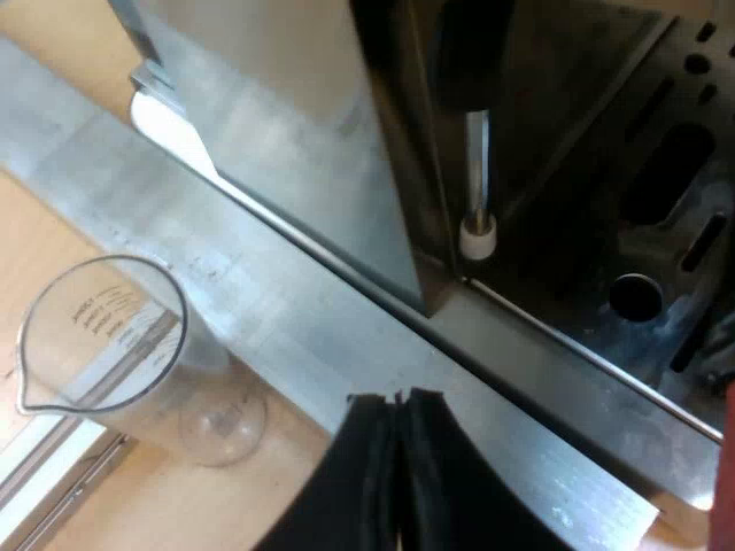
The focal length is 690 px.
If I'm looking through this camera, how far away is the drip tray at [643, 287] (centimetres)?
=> 25.8 centimetres.
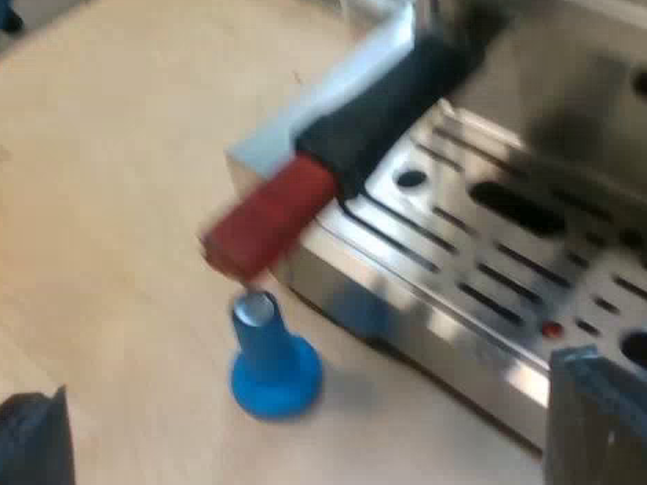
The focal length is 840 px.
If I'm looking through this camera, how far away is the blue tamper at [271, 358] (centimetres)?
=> 42.4 centimetres.
